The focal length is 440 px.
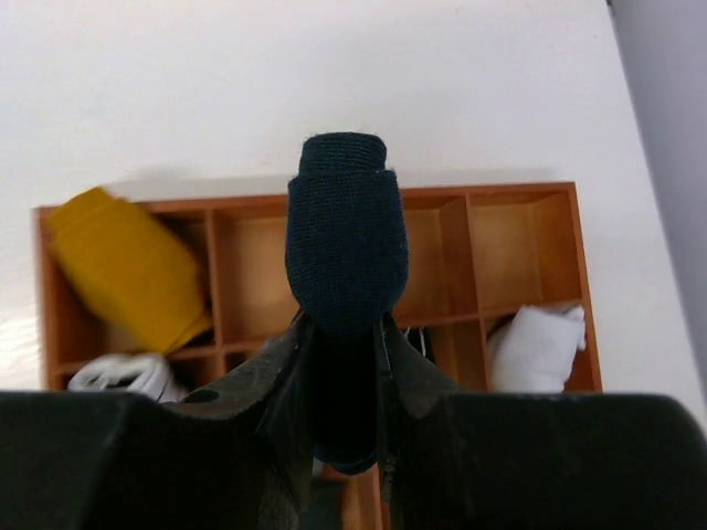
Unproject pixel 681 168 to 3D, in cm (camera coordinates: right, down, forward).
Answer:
(30.2, -9.0, 40.7)

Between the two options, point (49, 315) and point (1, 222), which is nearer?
point (49, 315)

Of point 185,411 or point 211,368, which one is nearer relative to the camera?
point 185,411

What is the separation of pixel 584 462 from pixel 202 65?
1.145 ft

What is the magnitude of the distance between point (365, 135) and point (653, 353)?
1.256 ft

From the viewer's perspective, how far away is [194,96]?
0.309 m

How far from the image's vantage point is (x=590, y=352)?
313 millimetres

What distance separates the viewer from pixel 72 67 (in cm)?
29.2

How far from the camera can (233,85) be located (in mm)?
317

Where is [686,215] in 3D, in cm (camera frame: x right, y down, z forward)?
(30.9, -4.5, 41.0)

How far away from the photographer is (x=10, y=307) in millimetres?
270

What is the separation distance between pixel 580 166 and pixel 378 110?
188mm

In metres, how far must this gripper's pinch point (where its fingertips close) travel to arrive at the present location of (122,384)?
0.153

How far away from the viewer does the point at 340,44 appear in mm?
340

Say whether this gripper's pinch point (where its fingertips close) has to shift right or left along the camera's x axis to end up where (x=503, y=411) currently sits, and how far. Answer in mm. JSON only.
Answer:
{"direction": "right", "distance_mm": 16}

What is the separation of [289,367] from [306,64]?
0.976 ft

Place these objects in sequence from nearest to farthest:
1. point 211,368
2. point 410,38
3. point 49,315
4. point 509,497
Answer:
1. point 509,497
2. point 49,315
3. point 211,368
4. point 410,38

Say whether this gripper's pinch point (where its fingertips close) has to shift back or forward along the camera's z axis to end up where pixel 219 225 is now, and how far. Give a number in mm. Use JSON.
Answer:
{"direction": "forward", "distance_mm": 131}

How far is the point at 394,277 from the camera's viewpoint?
123mm

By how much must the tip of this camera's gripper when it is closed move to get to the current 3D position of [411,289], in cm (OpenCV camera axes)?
(4.2, 0.2, 18.2)

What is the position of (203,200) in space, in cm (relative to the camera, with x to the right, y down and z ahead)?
(-9.5, -3.8, 26.0)

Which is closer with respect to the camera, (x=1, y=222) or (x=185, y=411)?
(x=185, y=411)

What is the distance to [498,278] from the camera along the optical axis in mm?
348

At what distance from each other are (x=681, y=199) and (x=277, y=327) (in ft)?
1.296

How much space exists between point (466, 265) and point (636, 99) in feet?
0.965

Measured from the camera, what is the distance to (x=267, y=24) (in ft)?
1.073

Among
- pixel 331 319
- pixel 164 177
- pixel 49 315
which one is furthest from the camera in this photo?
pixel 164 177
